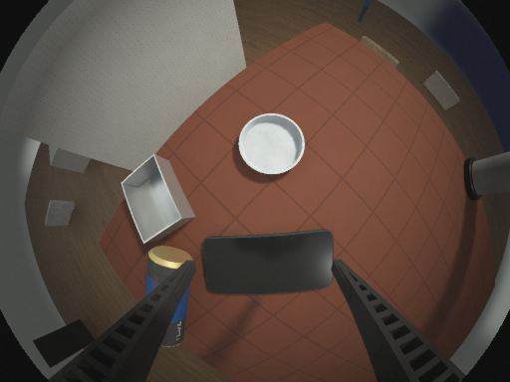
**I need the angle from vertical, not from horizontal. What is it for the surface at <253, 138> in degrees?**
90 deg

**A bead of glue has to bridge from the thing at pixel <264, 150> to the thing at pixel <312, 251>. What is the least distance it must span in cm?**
6.4 centimetres

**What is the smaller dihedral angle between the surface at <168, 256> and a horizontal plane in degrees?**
89 deg

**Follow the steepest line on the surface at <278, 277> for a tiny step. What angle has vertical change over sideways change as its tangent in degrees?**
0 deg

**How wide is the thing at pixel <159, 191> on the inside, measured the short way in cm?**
5.9 centimetres

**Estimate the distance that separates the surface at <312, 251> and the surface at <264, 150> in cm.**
12.4 centimetres

